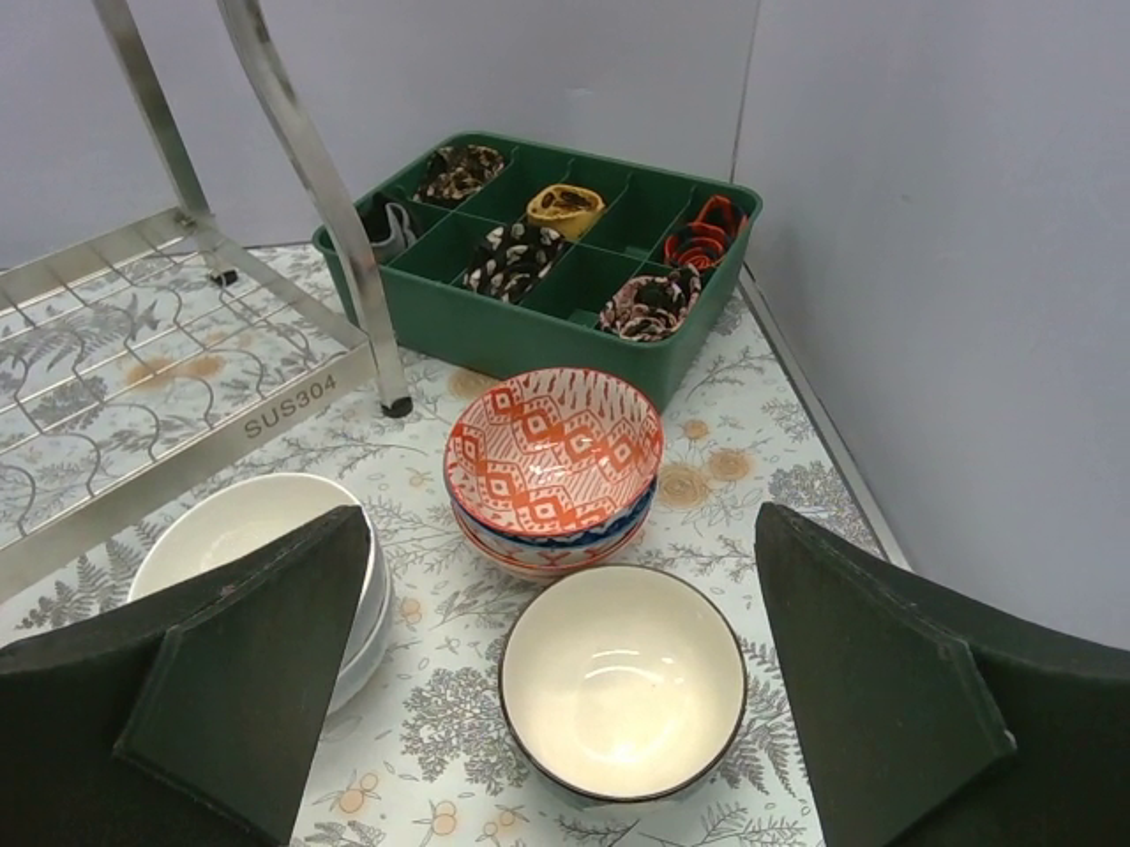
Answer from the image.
- width of the white bowl seen at column 622, row 671 in scene (cm): 11.1
- nearer item, the red-and-white patterned bowl seen at column 555, row 450 vs the white bowl seen at column 622, row 671: white bowl
